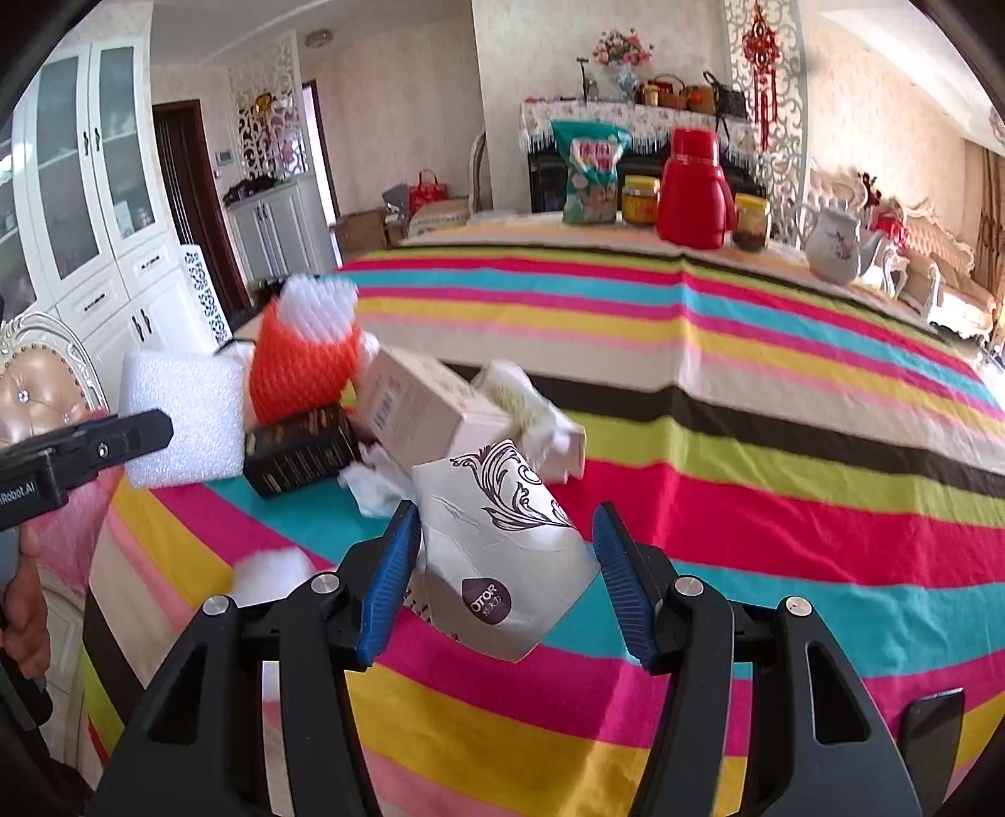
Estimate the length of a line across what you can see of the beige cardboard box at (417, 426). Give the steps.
Physical size ≈ 6.2 cm
Edges: (394, 458), (457, 375)
Size in the image = √((457 − 394)² + (458 − 375)²) = 104 px
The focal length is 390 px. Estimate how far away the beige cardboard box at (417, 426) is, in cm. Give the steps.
Depth = focal length × physical size / size in the image = 390 × 6.2 / 104 = 23.2 cm
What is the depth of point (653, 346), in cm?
35.9
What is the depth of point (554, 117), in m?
1.773
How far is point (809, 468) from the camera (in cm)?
22.6
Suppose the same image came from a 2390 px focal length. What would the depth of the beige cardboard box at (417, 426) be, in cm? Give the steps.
Depth = focal length × physical size / size in the image = 2390 × 6.2 / 104 = 142.5 cm
